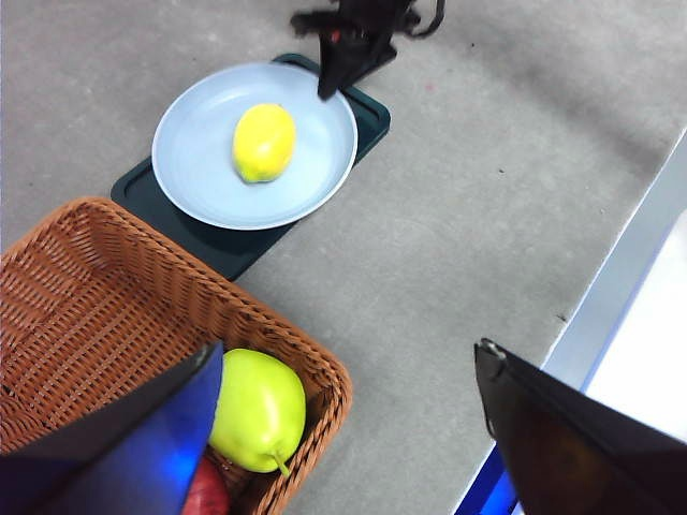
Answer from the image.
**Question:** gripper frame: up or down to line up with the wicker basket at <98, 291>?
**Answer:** The gripper should go down.

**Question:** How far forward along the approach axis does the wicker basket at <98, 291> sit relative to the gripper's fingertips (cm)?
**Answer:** Around 27.8 cm to go.

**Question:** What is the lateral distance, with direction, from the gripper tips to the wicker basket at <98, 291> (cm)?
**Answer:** 22.3 cm to the left.

